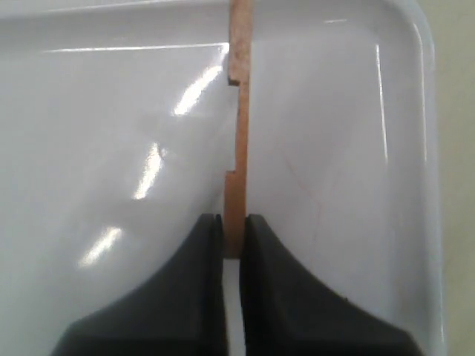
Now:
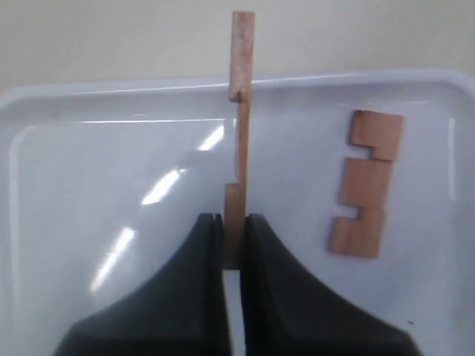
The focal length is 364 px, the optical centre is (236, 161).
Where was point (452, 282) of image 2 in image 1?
[383, 249]
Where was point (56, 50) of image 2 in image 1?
out of view
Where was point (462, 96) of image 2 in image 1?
[394, 15]
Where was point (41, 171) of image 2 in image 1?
out of view
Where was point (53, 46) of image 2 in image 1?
out of view
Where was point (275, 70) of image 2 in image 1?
out of view
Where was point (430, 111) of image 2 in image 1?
[355, 37]
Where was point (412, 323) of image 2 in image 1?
hidden
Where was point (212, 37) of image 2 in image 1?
out of view
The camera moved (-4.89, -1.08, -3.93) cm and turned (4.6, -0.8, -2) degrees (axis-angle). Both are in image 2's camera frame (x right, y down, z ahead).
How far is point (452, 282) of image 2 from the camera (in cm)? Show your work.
Same point in image 1: (383, 249)
Lens distortion: small
Corrected for the turn = (383, 249) rotated by (-4.6, 0.8, 2) degrees = (389, 287)
Parallax in x = 389 - 452 = -63 px
Pixels from centre = 389 - 236 = 153 px
Depth = (focal length × move right - pixels from centre × move ahead) / parallax = (364 × (-4.89) - 153 × (-3.93)) / (-63) = (-1779.96 - (-601.29)) / (-63) = -1178.67 / (-63) = 18.7 cm
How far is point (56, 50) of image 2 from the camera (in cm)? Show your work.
Same point in image 1: out of view, so can't triangulate
Depth ≈ 18.8 cm
